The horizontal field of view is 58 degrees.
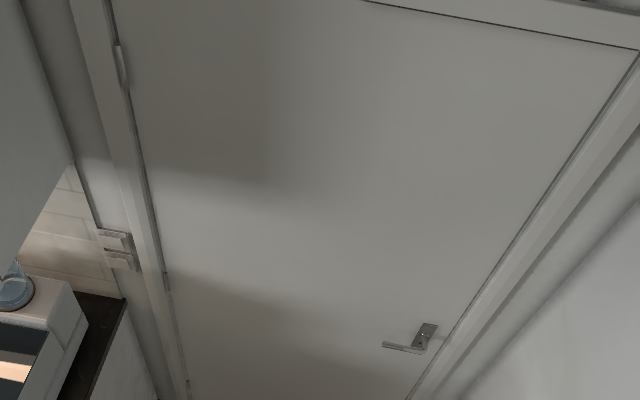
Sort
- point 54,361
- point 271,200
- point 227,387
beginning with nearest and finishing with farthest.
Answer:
point 271,200
point 54,361
point 227,387

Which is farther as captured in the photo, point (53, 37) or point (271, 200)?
point (271, 200)

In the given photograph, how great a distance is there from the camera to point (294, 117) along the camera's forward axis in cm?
101.1

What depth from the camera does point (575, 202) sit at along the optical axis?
1.052 metres

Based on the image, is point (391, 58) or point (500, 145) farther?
point (500, 145)

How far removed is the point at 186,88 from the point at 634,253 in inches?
33.30

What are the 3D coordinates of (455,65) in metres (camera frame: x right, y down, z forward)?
(0.208, -0.206, 0.876)

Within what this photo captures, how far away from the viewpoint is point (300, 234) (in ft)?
4.238

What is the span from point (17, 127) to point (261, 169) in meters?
0.433

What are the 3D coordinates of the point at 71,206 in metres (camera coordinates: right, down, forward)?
(-0.575, 0.015, 1.323)

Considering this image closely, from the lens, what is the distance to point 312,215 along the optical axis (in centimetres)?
122.9

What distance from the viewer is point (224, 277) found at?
4.914ft

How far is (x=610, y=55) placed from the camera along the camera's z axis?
823 millimetres

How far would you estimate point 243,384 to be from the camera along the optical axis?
6.896 ft

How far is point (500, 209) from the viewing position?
3.683 feet

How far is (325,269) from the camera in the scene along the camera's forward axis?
1393mm

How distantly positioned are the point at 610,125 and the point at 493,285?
52.0 centimetres

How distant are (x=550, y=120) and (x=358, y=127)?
31.7cm

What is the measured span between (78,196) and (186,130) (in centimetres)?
37.9

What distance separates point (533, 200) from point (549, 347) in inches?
16.06

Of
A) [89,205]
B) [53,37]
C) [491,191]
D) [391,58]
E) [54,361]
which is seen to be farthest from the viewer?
[54,361]

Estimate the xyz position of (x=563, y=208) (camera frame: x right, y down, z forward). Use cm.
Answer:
(45.5, 1.6, 106.9)

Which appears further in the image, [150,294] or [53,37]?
[150,294]
